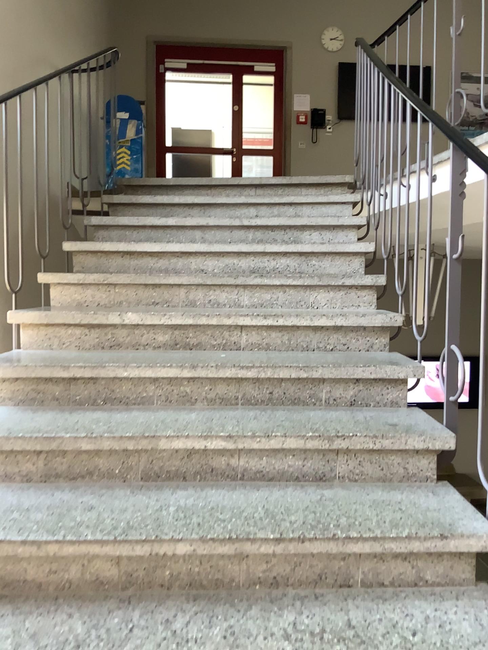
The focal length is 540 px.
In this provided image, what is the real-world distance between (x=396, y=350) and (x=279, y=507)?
91 centimetres

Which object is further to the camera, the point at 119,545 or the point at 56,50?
the point at 56,50

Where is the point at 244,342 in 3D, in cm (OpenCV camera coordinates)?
(0, 10, 218)

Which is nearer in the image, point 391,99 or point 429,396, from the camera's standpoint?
point 429,396

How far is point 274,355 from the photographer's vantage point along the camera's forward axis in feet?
6.87

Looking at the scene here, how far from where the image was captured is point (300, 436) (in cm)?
164

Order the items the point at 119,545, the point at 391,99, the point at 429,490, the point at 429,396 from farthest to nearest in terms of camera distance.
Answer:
the point at 391,99 > the point at 429,396 > the point at 429,490 > the point at 119,545

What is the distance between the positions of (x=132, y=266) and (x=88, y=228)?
461 millimetres

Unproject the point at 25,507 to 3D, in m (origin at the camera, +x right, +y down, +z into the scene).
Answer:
(-0.60, 0.52, 1.49)

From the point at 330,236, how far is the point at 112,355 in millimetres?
1427

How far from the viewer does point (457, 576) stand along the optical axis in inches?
54.6

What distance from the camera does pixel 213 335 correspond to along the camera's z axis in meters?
2.21

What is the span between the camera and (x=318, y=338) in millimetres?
2205

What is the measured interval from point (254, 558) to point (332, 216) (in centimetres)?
218

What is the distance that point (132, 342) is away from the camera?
2188 millimetres

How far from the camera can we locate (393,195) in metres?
2.36

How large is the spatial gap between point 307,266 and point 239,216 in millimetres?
652

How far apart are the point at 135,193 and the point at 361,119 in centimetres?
150

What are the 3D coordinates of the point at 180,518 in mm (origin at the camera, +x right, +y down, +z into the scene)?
(-164, 525, 1418)

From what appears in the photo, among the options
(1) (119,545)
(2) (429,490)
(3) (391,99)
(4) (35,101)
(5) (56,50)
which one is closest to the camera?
(1) (119,545)

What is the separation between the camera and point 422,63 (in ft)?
10.1

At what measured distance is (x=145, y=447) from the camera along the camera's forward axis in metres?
1.64
